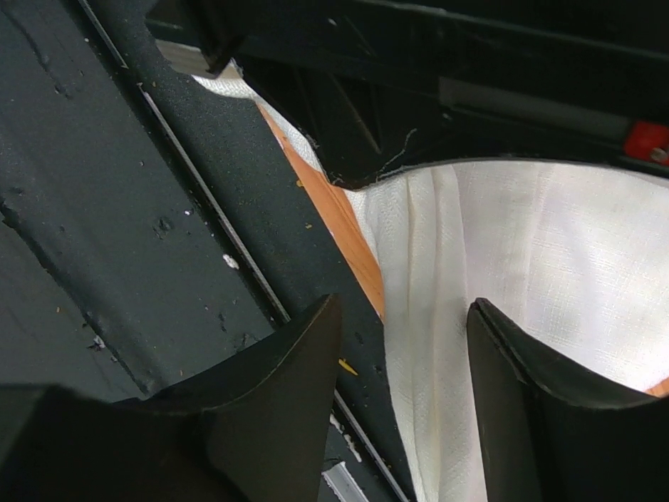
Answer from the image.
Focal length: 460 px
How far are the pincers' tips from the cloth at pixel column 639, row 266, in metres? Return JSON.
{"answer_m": 0.111}
